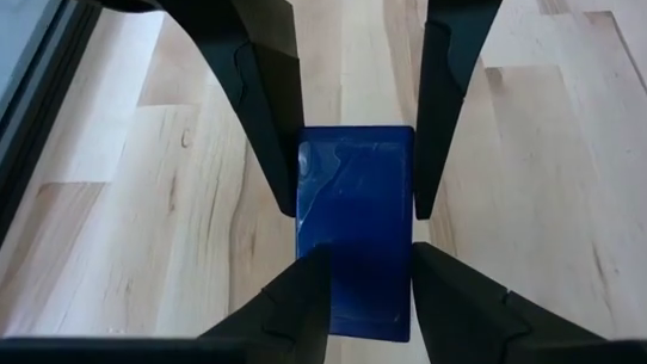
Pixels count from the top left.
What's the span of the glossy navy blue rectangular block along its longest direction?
5.9 cm.
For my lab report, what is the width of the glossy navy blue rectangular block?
3.2 cm.
